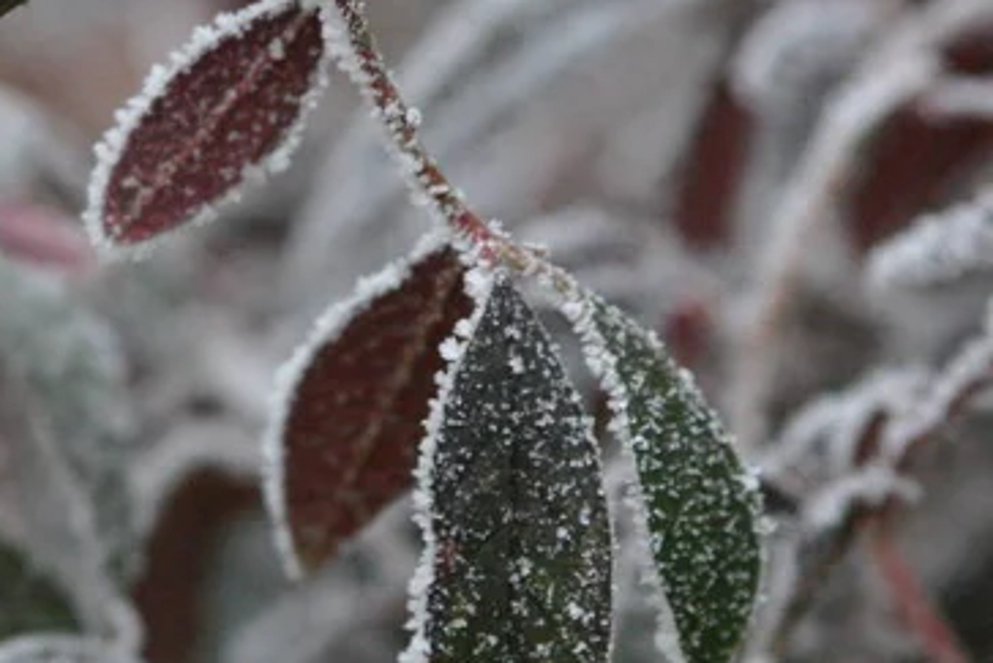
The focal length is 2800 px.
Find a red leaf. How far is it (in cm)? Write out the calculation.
Location: (361, 402)
Opposite edges: (290, 563), (437, 241)
Size in the image = sqrt((437 - 290)^2 + (563 - 241)^2) = 354 px
Actual size: about 3.0 cm
Distance = focal length * actual size / size in the image = 2800 * 3.0 / 354 = 23.7 cm
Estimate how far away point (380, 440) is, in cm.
24.0
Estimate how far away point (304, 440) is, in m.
0.241
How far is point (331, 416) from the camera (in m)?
0.238
